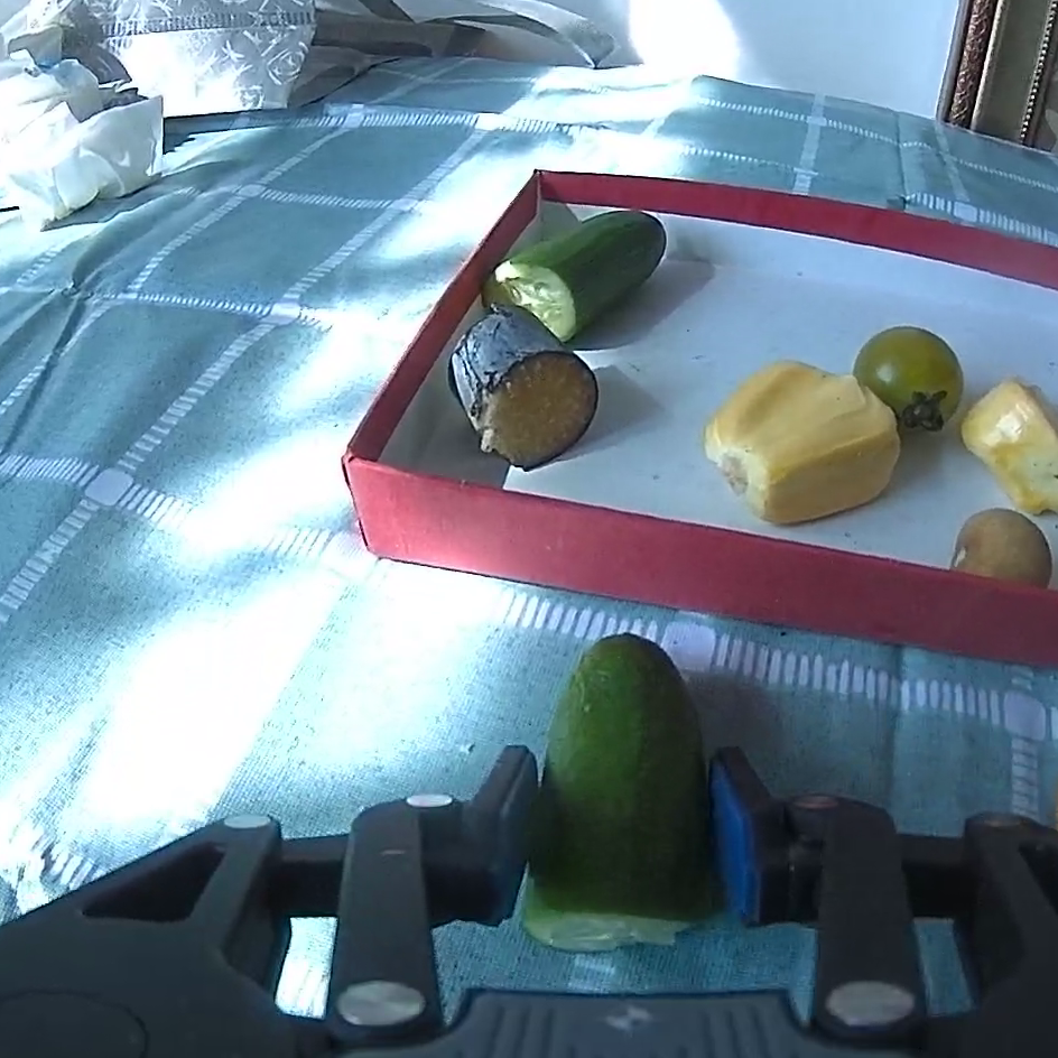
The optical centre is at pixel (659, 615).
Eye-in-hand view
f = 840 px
What is the camera-relative position of the eggplant stub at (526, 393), in centimetres, with the axes x right, y down, z forward?
-2.7, -4.5, 22.1

